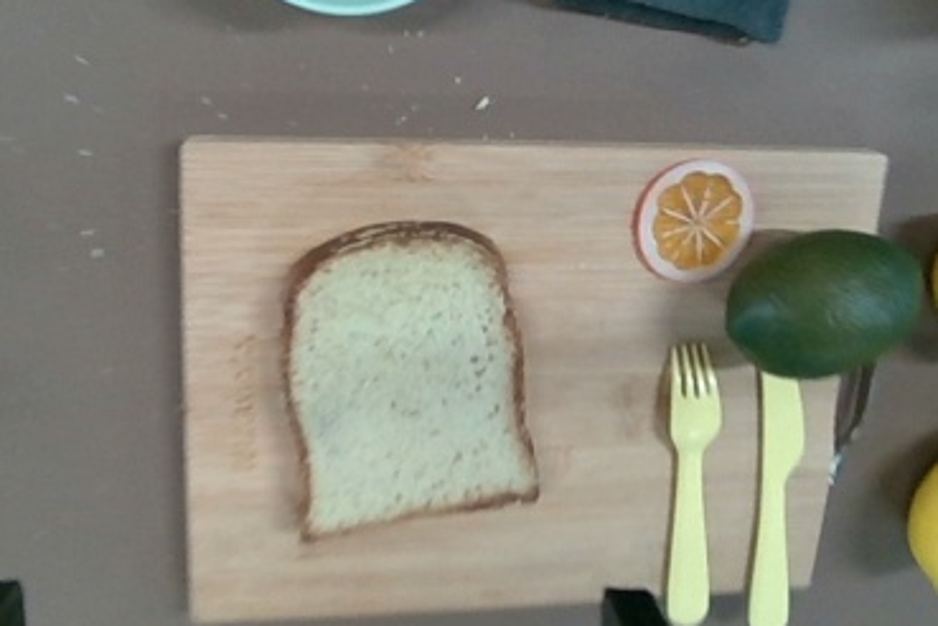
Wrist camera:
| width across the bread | 11.0 centimeters |
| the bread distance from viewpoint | 44.8 centimeters |
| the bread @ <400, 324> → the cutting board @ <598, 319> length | 9.5 centimeters |
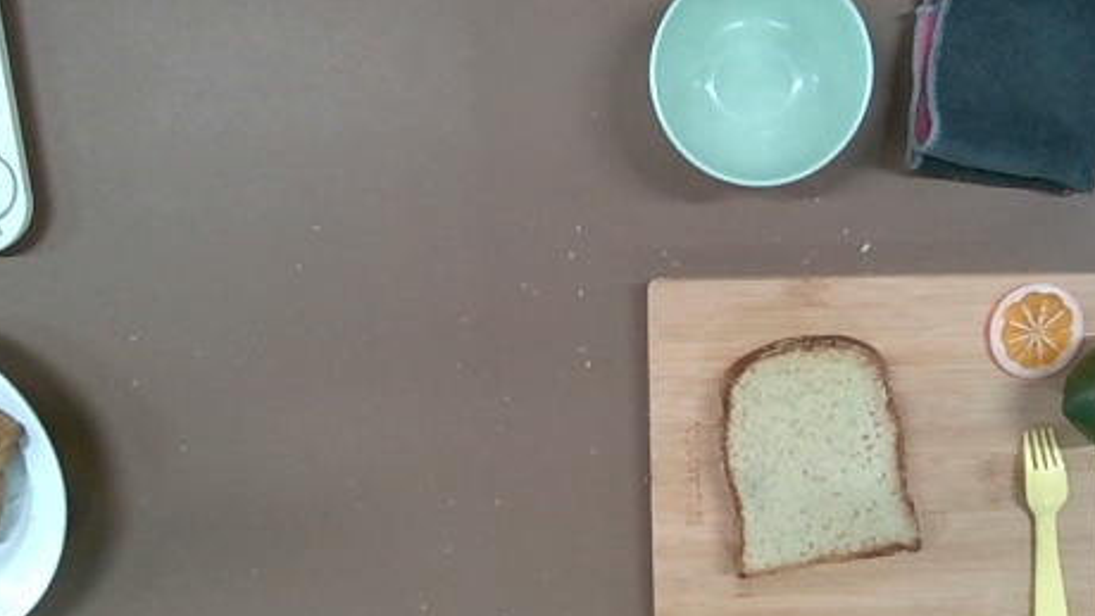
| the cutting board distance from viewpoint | 58.8 centimeters |
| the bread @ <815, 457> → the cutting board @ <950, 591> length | 13.3 centimeters |
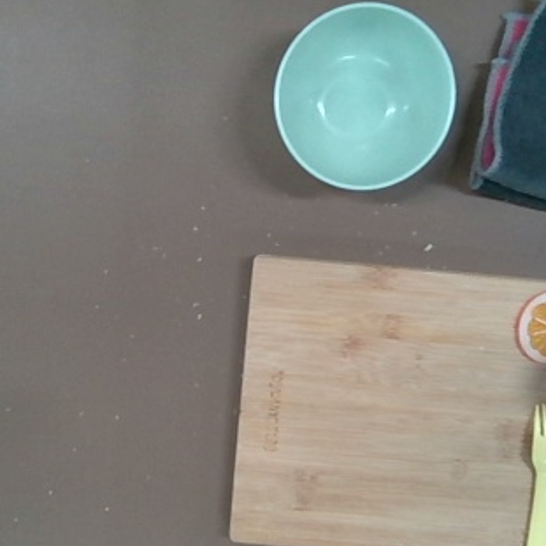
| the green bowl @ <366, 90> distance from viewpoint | 48.5 centimeters |
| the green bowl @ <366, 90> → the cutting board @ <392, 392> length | 22.7 centimeters |
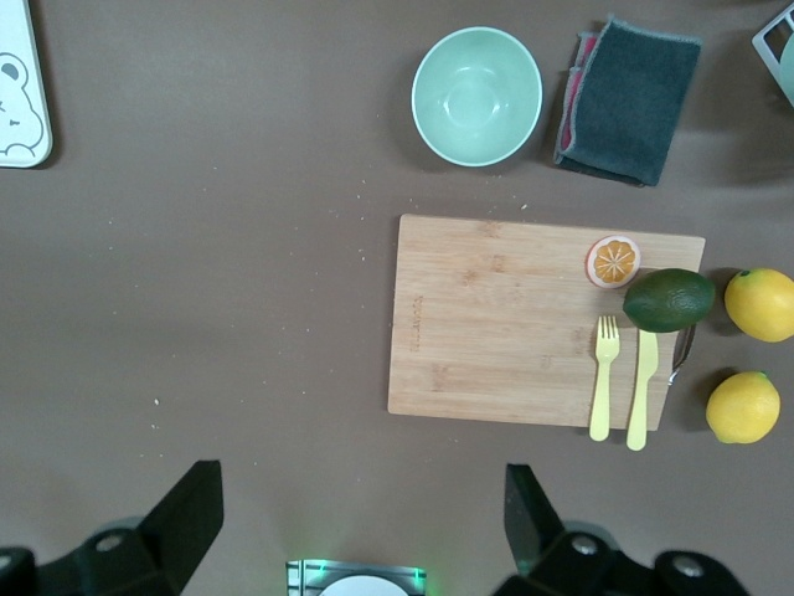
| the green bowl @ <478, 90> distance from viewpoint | 47.3 centimeters |
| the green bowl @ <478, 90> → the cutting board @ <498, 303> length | 22.3 centimeters |
